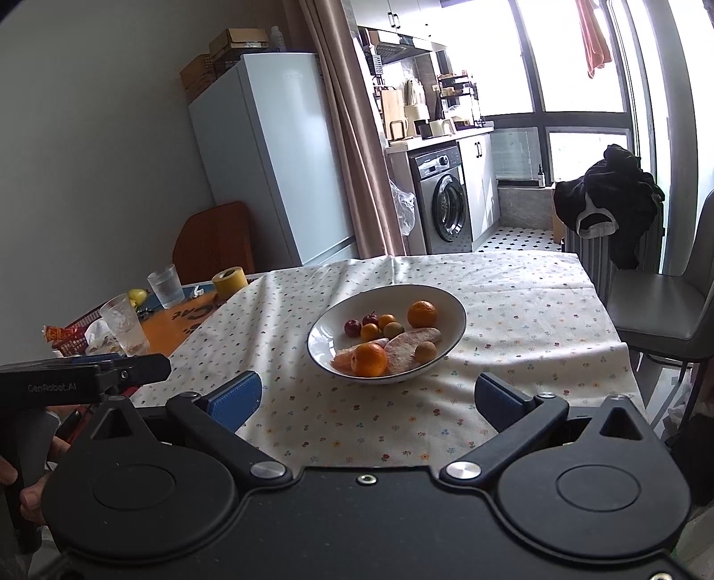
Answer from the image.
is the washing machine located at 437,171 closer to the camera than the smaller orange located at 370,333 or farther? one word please Farther
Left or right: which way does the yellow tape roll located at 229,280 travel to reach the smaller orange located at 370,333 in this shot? Right
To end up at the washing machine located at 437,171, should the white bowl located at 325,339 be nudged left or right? Right
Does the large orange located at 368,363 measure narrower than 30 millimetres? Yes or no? No
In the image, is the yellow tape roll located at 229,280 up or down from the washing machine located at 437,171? Down
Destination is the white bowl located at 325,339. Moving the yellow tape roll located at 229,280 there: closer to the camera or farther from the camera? Closer
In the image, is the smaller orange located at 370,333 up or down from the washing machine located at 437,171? Down
